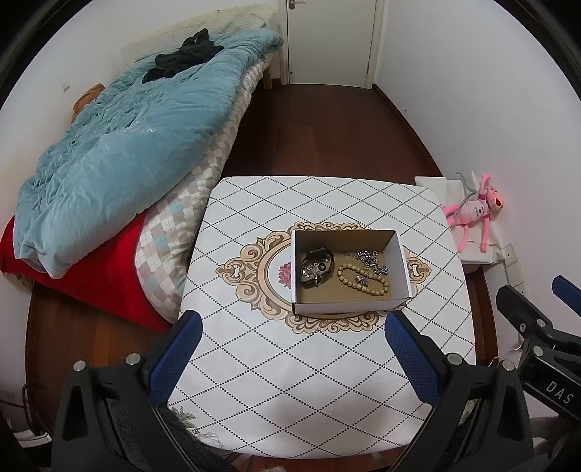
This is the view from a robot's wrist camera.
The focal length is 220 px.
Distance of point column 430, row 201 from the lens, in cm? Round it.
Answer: 48 centimetres.
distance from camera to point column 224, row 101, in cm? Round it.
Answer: 57 centimetres.
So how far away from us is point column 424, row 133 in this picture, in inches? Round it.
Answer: 46 inches.
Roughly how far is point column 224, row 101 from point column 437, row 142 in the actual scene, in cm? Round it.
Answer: 120 centimetres.
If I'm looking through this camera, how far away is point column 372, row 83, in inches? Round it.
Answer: 69 inches.
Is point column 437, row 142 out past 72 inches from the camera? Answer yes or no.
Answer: No.
